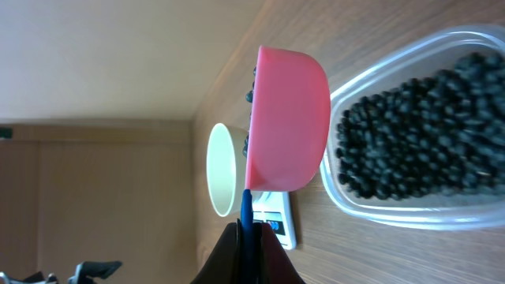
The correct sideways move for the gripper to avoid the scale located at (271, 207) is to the left.
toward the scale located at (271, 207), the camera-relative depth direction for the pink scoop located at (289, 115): farther
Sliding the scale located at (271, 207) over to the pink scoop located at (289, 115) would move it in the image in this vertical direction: up.
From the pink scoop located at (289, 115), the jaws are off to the left as seen in the photo.
